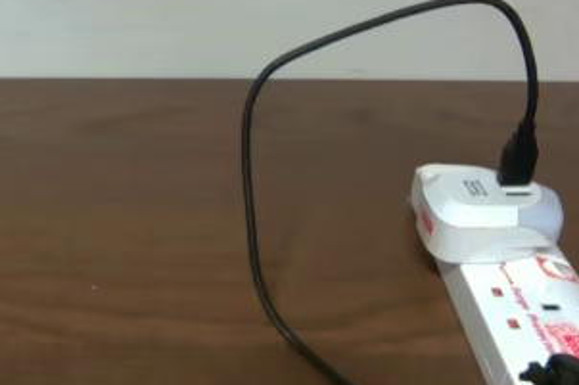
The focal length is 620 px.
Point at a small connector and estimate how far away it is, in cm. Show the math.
Pixel: (518, 158)
Edge pixels: (512, 184), (528, 122)
Span in pixels = √((528 − 512)² + (184 − 122)²) = 64 px
True span ≈ 3.4 cm
Distance from the camera = focal length × true span ÷ span in pixels = 620 × 3.4 ÷ 64 = 32.9 cm
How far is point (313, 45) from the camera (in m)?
0.580
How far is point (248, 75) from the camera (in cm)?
60.3
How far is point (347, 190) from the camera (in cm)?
42.8
